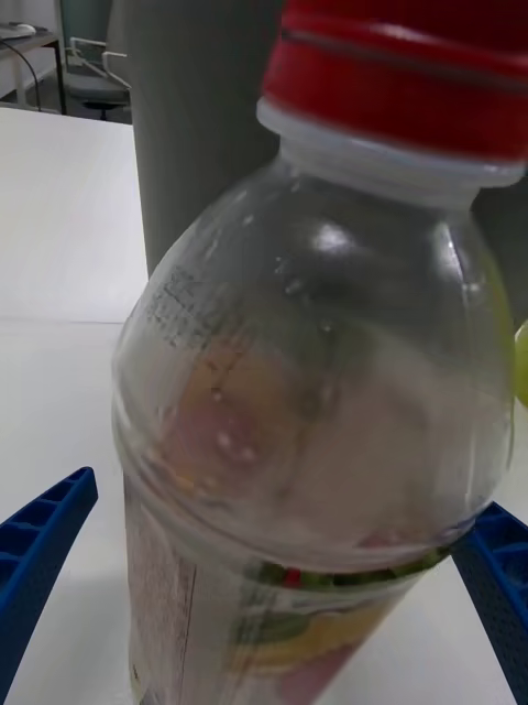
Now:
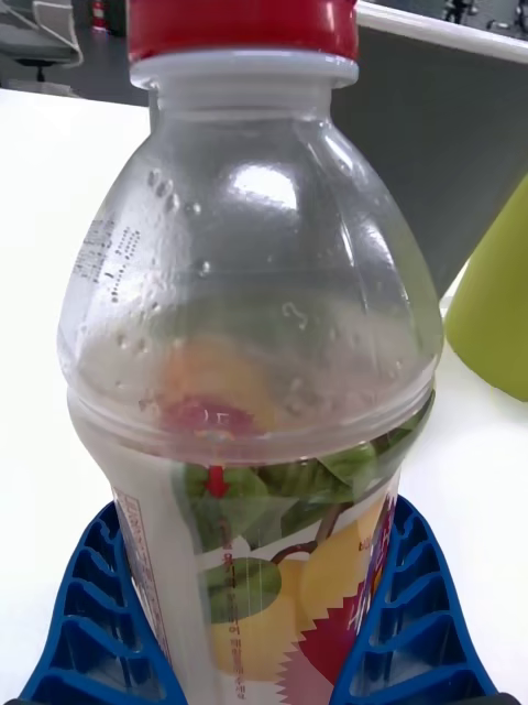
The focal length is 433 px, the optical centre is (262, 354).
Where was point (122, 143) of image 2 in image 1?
hidden
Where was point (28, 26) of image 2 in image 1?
[98, 75]
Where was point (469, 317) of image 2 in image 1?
out of view
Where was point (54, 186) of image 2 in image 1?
[78, 201]
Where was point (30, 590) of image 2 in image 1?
out of view
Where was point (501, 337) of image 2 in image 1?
out of view
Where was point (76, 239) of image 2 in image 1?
[88, 254]
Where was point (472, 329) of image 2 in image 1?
out of view
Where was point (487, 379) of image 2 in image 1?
out of view
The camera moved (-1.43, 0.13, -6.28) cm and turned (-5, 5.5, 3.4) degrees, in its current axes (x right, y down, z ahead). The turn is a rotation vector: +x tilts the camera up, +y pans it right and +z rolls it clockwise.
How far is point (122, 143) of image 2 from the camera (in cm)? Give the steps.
In image 1: hidden, so can't triangulate
Depth ≈ 60.5 cm
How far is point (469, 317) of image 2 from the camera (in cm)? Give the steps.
In image 1: out of view, so can't triangulate
Depth ≈ 37.2 cm
